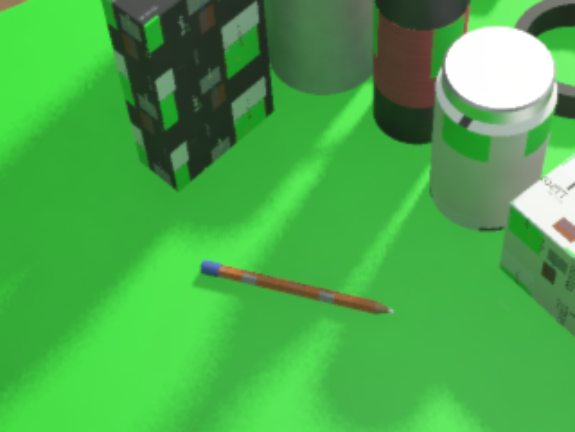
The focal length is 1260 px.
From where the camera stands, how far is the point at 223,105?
2.699 feet

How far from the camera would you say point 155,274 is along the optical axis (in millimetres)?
810

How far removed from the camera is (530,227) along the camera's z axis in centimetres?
73.6

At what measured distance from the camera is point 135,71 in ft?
2.493

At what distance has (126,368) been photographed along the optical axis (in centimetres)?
77.4

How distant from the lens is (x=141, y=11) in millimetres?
714

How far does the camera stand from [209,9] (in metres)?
0.746
